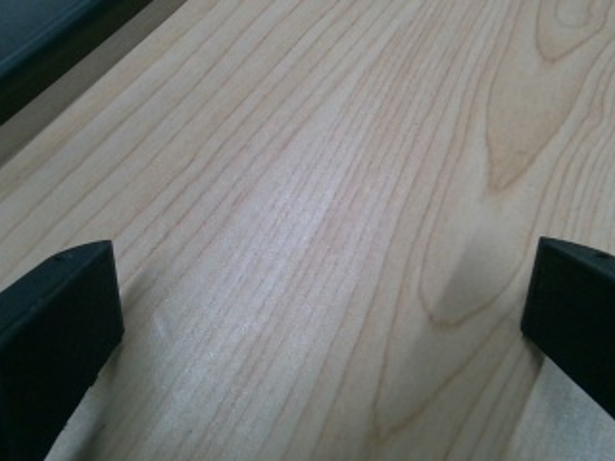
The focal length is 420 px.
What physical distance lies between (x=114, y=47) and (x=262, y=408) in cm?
9.8

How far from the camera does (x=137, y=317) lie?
78mm

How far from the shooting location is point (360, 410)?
75 millimetres

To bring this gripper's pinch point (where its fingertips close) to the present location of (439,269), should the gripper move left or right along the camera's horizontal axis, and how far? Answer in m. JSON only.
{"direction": "right", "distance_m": 0.026}

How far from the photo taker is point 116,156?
9.3 cm

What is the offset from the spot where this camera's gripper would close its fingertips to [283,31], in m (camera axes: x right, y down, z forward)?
(-0.008, -0.063, 0.001)

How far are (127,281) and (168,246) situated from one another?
0.01 metres

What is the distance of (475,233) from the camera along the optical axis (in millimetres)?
92

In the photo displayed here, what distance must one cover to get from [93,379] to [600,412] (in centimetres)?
8.7

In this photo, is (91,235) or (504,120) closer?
(91,235)

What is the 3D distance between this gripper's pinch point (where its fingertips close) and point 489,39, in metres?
0.08

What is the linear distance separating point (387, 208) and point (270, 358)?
41 mm

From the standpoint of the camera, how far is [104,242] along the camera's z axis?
67mm

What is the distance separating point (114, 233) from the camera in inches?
3.34

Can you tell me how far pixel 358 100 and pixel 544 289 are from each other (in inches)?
2.37

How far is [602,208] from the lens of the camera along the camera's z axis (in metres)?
0.10

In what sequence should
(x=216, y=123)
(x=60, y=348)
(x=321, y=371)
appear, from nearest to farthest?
(x=60, y=348) → (x=321, y=371) → (x=216, y=123)

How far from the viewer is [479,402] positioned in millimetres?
76

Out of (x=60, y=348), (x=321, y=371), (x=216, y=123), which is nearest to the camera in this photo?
(x=60, y=348)

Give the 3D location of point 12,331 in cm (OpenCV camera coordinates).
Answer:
(-3.4, 1.2, 4.6)

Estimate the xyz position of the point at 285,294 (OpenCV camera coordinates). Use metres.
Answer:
(-0.005, 0.013, 0.083)

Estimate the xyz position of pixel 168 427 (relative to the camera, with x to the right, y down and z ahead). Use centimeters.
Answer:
(-2.4, 3.4, 7.0)

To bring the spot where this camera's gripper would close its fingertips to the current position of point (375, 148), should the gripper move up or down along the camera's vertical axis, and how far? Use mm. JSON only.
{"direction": "up", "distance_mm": 27}

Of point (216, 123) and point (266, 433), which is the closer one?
point (266, 433)

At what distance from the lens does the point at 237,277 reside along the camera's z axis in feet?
0.27

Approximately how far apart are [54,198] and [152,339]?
0.130 ft

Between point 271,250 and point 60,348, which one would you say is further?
point 271,250
